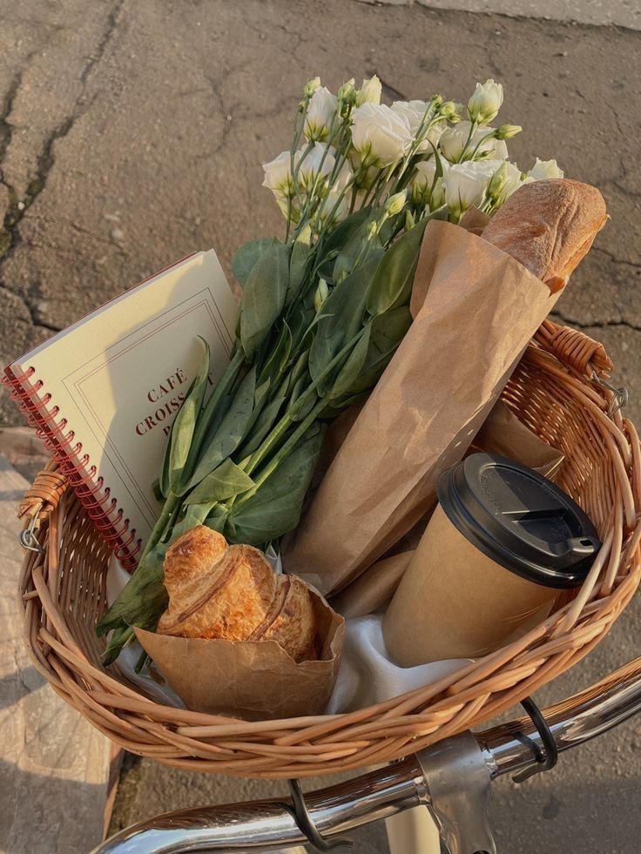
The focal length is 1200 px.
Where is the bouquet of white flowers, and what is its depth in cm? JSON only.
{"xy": [316, 312], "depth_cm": 76.8}
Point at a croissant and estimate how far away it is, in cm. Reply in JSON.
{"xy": [234, 596], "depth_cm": 64.6}
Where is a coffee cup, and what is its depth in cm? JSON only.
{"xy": [488, 561], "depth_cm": 63.6}
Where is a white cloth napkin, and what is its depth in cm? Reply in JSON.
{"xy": [377, 668], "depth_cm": 69.4}
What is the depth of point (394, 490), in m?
0.73
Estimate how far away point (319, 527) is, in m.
0.75
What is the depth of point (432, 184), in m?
0.79
